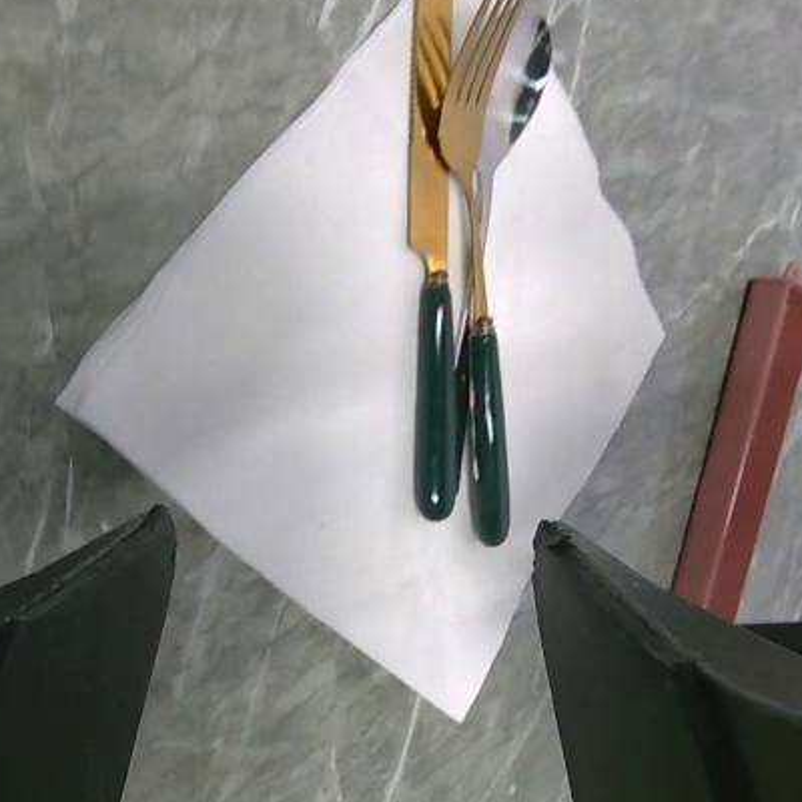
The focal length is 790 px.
Query: Which half of the frame is the better place to drop a tool that must not touch the part of the napkin at (x=253, y=383), left or right?
Result: Right.
Query: Suppose you tipped the photo onto its side so its top edge faced right. Which of the dark green handle at (x=436, y=383) or the blade at (x=428, y=195) would sit nearer the left edge?
Result: The dark green handle.
Query: Which way should the long narrow reddish-brown tray at (x=778, y=313) be pushed to move it toward the middle of the photo, left or right?
Result: Left.
Query: Scanning this photo from bottom to top, which do you reach first, the dark green handle at (x=436, y=383) or the blade at (x=428, y=195)?
Result: The dark green handle.
Query: Measuring sideways from the long narrow reddish-brown tray at (x=778, y=313), which edge of the frame, right or left, could a ruler reach in the shortest distance?
Result: Right.
